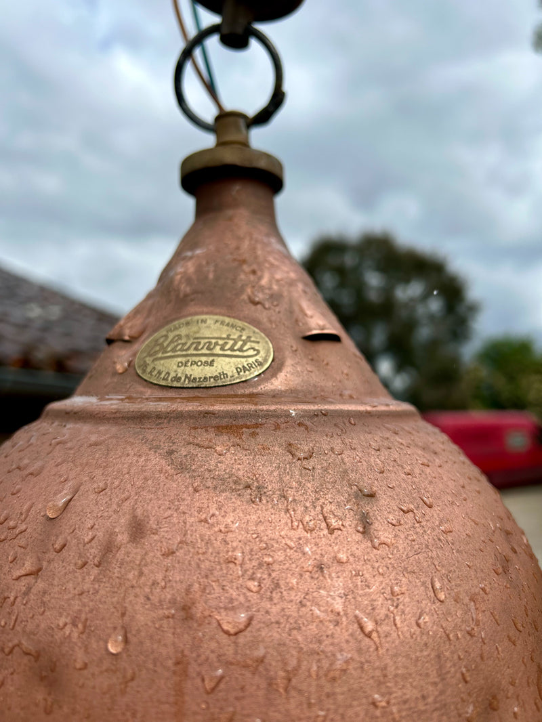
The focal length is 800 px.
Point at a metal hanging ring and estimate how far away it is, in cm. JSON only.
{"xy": [261, 112], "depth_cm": 32.9}
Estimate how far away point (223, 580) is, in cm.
22.3
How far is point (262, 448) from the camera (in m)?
0.245
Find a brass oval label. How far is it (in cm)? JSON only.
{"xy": [204, 353], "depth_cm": 27.3}
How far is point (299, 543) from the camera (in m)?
0.229
